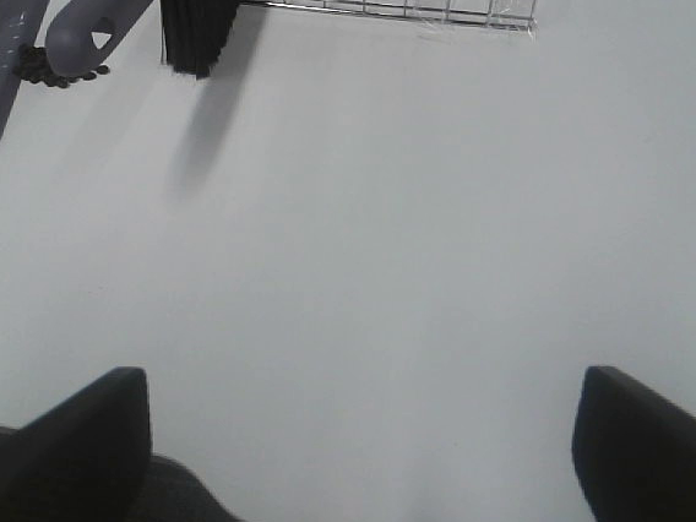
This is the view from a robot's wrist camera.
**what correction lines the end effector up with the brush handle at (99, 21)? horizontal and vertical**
14.0 centimeters left, then 6.9 centimeters up

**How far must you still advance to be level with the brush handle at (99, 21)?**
26.7 centimeters

